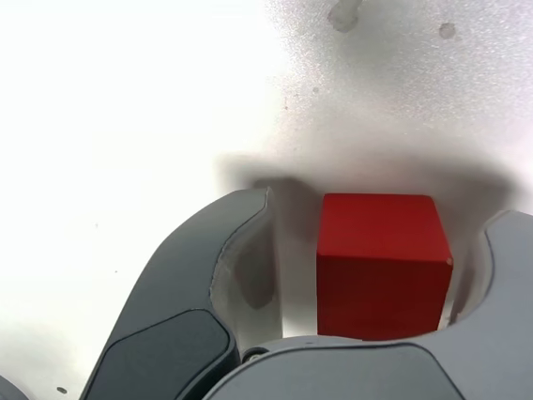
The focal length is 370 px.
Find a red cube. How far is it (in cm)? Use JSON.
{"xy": [383, 257], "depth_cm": 10.7}
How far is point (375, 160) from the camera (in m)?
0.13
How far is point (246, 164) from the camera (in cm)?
14.5
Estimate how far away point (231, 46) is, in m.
0.12
